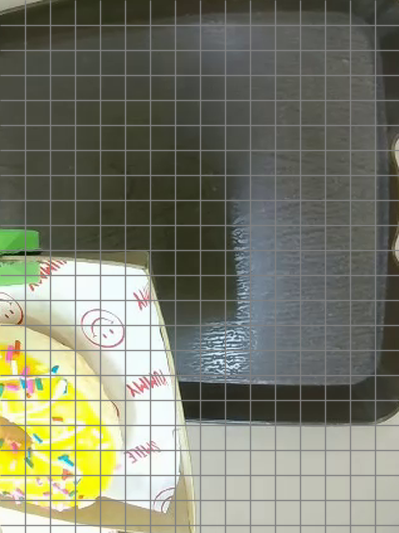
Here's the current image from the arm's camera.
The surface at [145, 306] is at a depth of 0.15m.
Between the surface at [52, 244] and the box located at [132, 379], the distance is 0.18m.
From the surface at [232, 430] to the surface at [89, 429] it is 0.19m.
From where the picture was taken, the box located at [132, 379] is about 0.16m away.
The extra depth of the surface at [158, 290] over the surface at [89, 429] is 0.16m.
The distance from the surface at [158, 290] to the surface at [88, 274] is 0.16m.
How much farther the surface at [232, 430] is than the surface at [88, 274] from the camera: 0.18m.
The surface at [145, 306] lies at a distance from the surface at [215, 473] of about 0.24m.
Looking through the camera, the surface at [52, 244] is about 0.31m away.
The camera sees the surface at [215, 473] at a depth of 0.33m.
